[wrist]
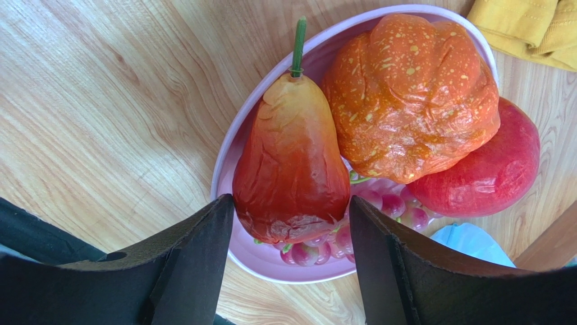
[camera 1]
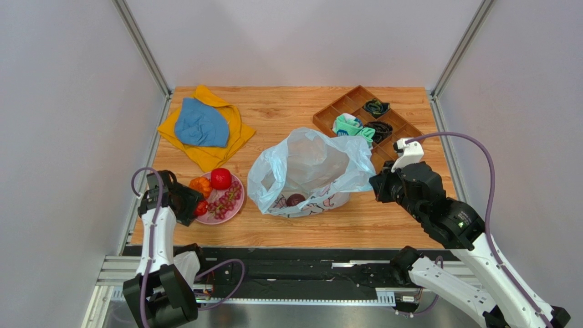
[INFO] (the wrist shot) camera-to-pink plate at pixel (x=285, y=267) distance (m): 0.221
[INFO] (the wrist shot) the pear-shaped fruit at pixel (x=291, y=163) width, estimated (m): 0.048
